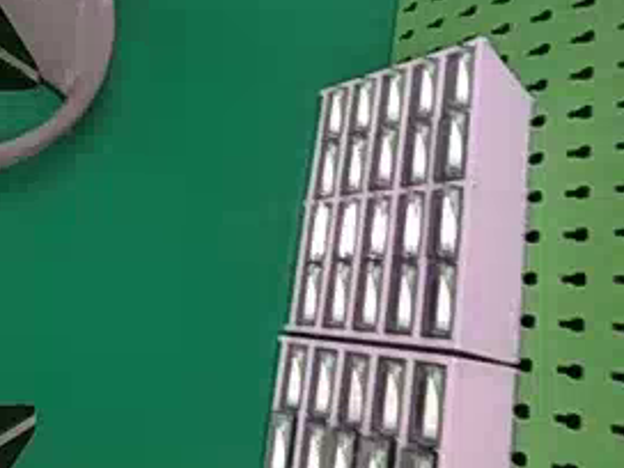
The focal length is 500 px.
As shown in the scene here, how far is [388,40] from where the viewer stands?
2.705ft

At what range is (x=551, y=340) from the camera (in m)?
0.56

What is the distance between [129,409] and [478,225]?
1.307 ft

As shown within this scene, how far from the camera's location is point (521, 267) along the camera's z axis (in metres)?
0.60

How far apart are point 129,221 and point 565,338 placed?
1.568ft

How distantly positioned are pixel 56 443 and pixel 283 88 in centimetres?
47.9

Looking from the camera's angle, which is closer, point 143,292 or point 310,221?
point 143,292

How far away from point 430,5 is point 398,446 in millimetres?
664

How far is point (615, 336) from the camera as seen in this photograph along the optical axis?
52.6 cm

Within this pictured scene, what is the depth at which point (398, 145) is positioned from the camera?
1.897ft

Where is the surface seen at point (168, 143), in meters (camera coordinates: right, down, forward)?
(-0.155, -0.098, 0.525)

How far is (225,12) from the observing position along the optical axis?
23.00 inches

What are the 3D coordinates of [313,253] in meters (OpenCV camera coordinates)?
(0.000, 0.024, 0.614)

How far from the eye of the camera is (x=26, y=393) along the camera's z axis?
413 millimetres

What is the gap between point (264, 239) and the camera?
1.993 feet

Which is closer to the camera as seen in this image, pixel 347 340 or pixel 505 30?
pixel 347 340

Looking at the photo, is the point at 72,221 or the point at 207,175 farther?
the point at 207,175
